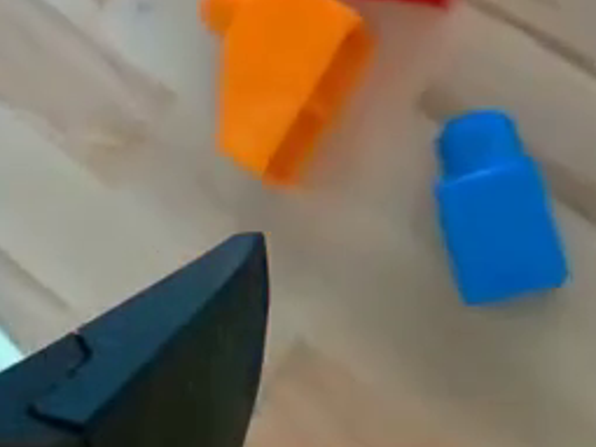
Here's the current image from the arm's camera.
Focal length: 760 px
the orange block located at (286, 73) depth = 25.0 centimetres
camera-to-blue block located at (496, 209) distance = 22.5 centimetres
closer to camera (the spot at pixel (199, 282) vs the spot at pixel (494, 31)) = the spot at pixel (199, 282)
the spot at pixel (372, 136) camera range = 27.1 centimetres
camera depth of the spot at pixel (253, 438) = 27.5 centimetres
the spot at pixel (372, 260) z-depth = 26.7 centimetres
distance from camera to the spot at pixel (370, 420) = 26.3 centimetres
